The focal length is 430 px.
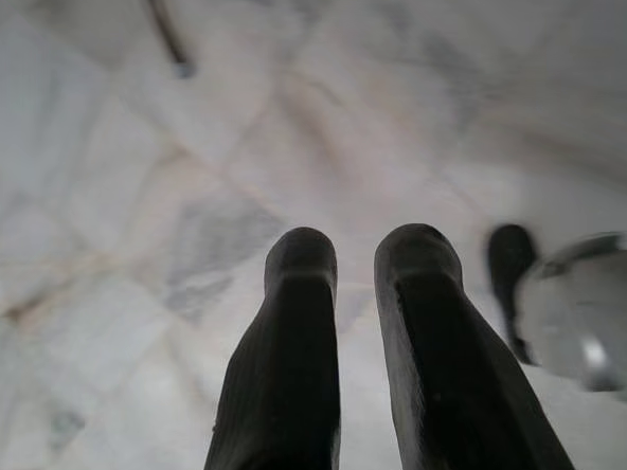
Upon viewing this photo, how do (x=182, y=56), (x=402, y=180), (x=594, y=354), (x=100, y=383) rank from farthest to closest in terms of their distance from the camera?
(x=100, y=383) → (x=182, y=56) → (x=402, y=180) → (x=594, y=354)

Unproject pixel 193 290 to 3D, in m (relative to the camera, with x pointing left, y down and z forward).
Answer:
(0.195, 0.091, 0.710)

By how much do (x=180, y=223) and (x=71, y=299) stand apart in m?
0.275

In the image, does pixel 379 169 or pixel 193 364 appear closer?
pixel 379 169

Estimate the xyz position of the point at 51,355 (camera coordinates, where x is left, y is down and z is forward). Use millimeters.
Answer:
(488, 224, 816)

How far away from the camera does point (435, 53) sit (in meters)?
0.596

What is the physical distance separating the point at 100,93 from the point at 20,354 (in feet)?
1.694

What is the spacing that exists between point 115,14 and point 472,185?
70.9 cm

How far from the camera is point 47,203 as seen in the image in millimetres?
814

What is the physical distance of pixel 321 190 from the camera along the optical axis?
25.12 inches

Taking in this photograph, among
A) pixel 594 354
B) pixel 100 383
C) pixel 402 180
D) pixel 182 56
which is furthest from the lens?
pixel 100 383

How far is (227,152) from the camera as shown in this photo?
0.681 meters

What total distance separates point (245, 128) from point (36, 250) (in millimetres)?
480

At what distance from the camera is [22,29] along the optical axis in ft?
2.782

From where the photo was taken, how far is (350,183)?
2.057 feet

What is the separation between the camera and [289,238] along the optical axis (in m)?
0.101

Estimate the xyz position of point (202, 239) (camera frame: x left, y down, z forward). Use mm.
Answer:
(177, 8, 699)

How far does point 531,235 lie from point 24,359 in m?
0.913

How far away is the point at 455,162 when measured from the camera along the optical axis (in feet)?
1.937

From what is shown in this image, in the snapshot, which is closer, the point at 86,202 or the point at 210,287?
the point at 210,287

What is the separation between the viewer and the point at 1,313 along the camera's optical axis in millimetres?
848

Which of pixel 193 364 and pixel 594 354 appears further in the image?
pixel 193 364

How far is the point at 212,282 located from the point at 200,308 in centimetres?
5.0
